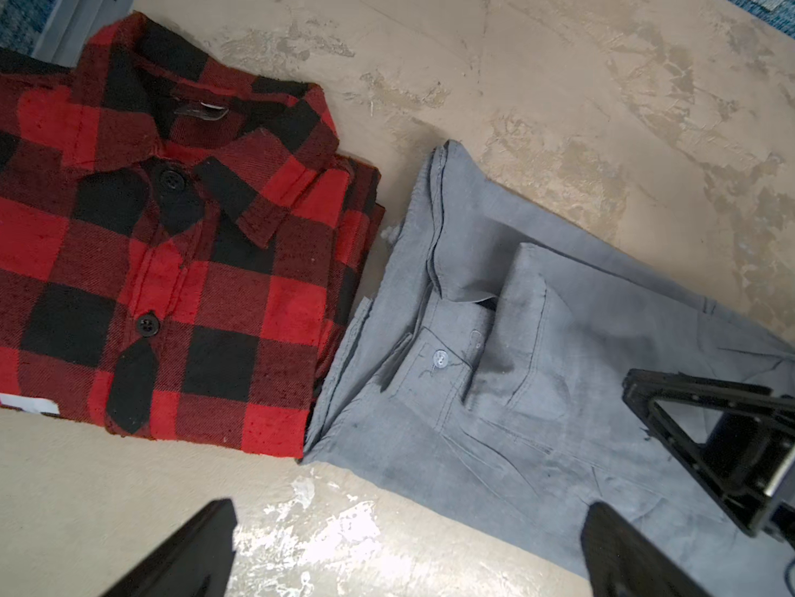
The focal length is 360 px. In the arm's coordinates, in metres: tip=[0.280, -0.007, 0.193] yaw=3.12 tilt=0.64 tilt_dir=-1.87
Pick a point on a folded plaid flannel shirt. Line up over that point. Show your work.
Folded plaid flannel shirt: pixel (77, 254)
Spot straight below the gripper: (357, 428)
Error right in the image ≈ -0.165 m
Error up in the image ≈ 0.101 m
Image right, in the arm's axes = (cos(yaw), sin(yaw)) = (cos(3.12), sin(3.12)) = (-1.000, 0.022)
Image up, in the arm's axes = (-sin(yaw), cos(yaw)) = (-0.022, -1.000)
Move = error right × image right + error up × image up = -0.165 × (-1.000, 0.022) + 0.101 × (-0.022, -1.000) = (0.163, -0.105) m
Goal = tip + move = (0.280, -0.007) + (0.163, -0.105) = (0.443, -0.112) m
Distance to move = √(0.163² + (-0.105)²) = 0.194 m
Lined up before the move (within 0.02 m)? 0.194 ≥ 0.02, so no
